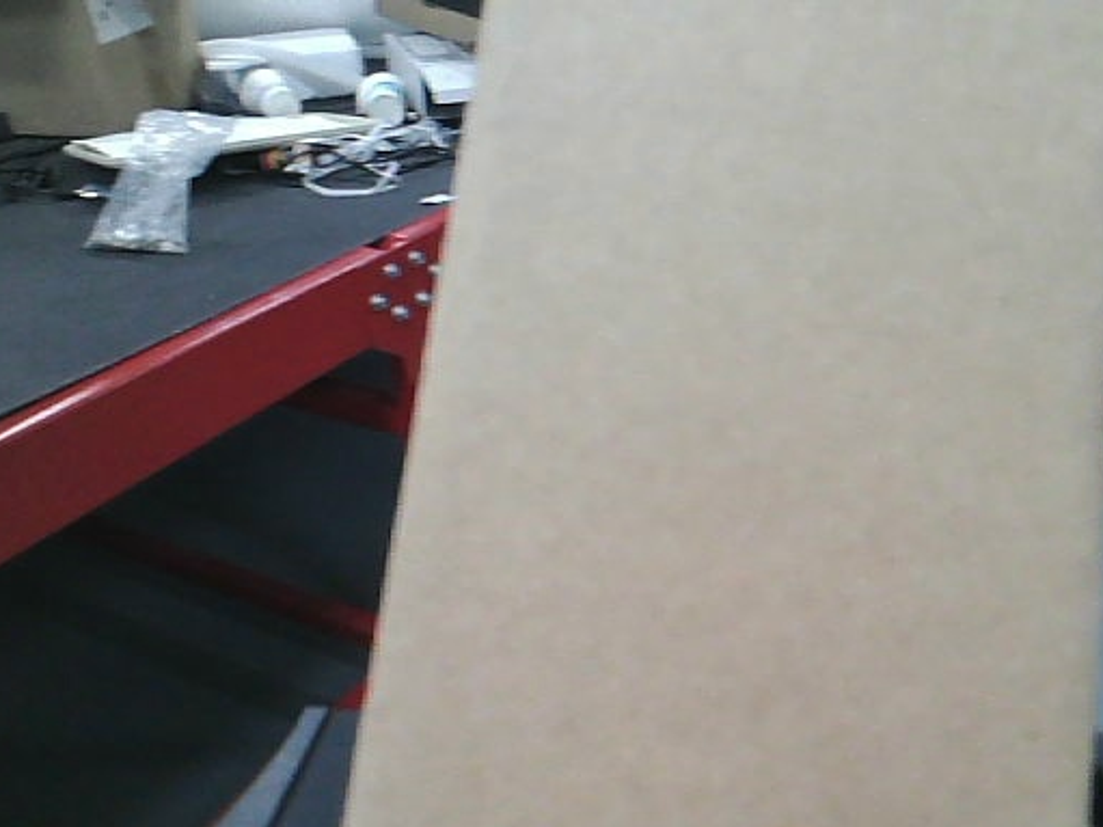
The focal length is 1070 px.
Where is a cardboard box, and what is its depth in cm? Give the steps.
Position in the image: (754, 519)
Endpoints: (401, 501), (1101, 537)
Span in pixels = sqrt((1101 - 401)^2 + (537 - 501)^2) = 701 px
Actual span ≈ 5.1 cm
Depth = focal length * actual span / span in pixels = 1070 * 5.1 / 701 = 7.8 cm
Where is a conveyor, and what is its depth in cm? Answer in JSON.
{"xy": [109, 324], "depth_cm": 94.3}
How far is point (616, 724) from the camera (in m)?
0.08
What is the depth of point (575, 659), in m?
0.08
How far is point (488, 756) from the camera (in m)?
0.07
